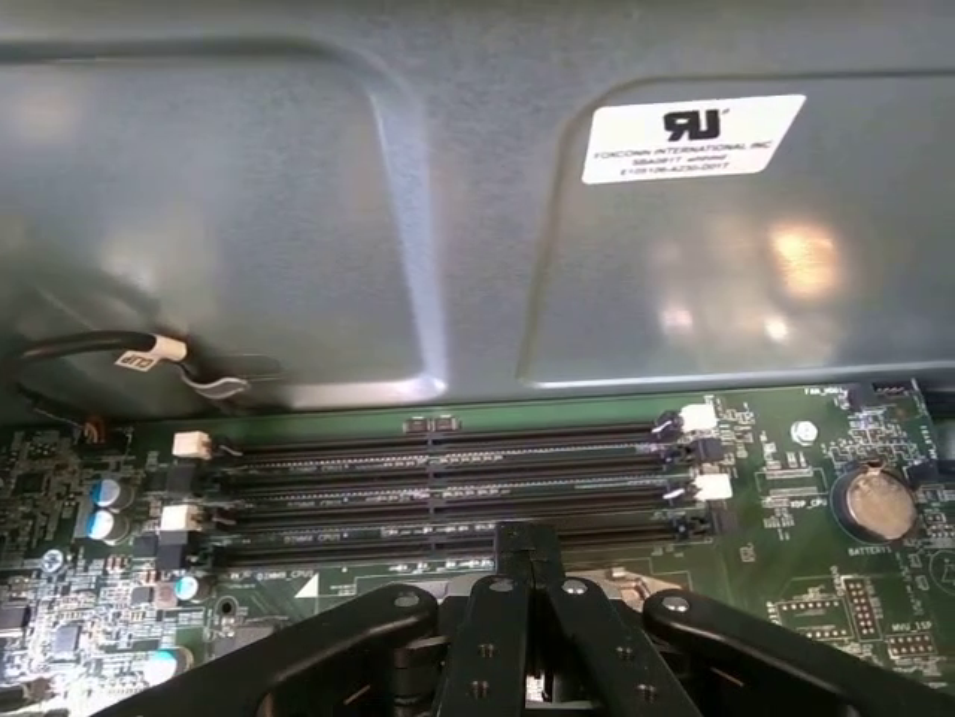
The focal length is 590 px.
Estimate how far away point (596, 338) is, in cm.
15.3
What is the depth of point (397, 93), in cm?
7.8
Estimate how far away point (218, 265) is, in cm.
11.8
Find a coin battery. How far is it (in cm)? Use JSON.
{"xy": [873, 502], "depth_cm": 17.2}
